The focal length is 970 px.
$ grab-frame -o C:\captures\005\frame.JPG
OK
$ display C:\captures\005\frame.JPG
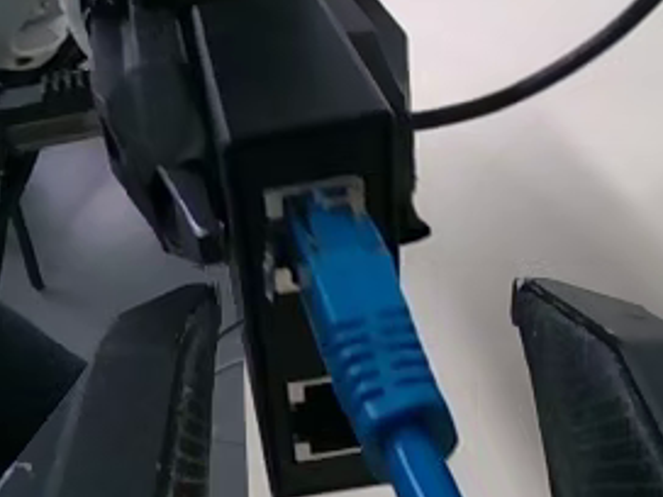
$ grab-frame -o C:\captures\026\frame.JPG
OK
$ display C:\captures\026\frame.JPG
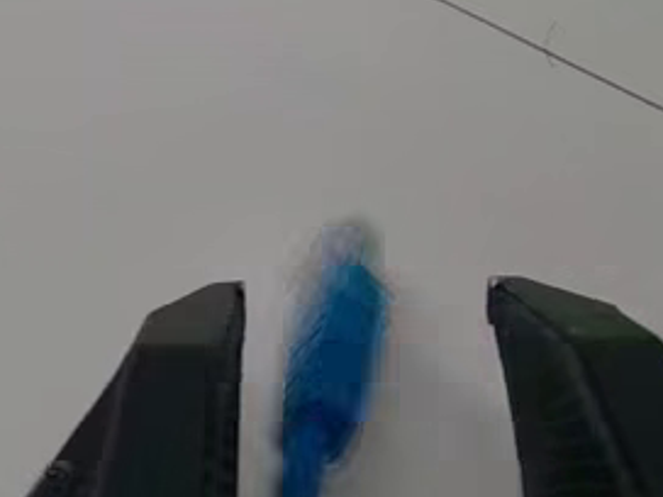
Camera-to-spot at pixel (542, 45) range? approximately 19.1 cm
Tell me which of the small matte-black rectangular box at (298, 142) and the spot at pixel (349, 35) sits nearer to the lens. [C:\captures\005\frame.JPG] the small matte-black rectangular box at (298, 142)
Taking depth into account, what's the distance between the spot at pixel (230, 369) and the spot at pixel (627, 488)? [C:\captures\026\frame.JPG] approximately 3.1 cm
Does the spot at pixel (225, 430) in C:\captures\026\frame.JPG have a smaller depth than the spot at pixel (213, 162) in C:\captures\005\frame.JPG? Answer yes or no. yes
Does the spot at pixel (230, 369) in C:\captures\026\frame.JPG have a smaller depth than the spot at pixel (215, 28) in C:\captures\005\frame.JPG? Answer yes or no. yes
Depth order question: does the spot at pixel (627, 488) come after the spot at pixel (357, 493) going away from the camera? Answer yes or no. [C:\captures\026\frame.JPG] no
